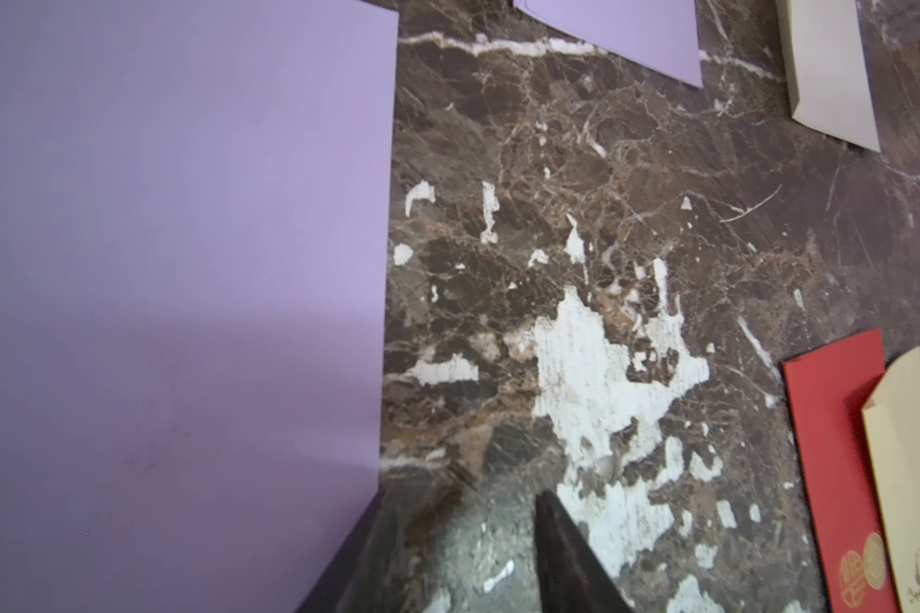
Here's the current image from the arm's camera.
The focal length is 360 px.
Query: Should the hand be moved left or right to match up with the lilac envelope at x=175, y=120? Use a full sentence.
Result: Relative to my fingers, the lilac envelope at x=175, y=120 is on my left.
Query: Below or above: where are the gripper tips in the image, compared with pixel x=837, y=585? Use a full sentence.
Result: The gripper tips appear above pixel x=837, y=585 in the image.
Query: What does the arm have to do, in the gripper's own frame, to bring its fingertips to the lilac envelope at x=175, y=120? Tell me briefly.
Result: Go 0.070 metres left, 0.086 metres up and 0.035 metres forward.
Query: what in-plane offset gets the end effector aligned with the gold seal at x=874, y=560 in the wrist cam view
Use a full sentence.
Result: The sideways and vertical offset from the gripper's axis to the gold seal at x=874, y=560 is 0.223 metres right and 0.117 metres down.
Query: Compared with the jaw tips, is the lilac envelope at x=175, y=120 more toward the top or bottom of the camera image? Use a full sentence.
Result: The lilac envelope at x=175, y=120 is nearer the top of the camera image than the jaw tips.
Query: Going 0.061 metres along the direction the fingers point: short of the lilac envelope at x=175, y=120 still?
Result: no
